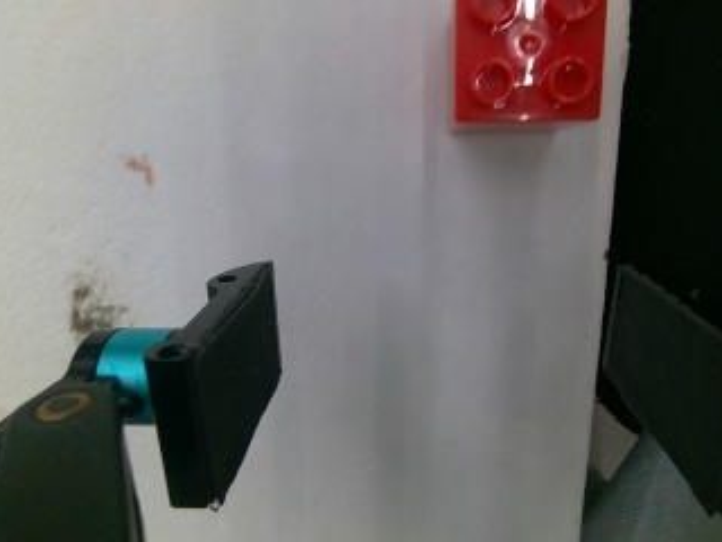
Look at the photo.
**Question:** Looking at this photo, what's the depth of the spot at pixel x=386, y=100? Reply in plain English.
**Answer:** 0.146m, roughly.

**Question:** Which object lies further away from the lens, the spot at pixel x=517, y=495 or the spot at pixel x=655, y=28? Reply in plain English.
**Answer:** It's the spot at pixel x=655, y=28.

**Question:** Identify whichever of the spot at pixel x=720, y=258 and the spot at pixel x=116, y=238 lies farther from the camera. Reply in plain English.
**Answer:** The spot at pixel x=720, y=258 is further.

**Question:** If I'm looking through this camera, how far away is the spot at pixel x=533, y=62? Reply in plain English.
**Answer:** About 0.099m.

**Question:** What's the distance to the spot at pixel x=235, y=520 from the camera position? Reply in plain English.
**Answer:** Around 0.188m.

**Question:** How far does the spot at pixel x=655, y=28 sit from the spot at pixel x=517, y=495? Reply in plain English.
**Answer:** Estimated: 0.205m.

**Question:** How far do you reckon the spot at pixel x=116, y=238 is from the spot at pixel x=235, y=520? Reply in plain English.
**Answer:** It comes to 0.113m.

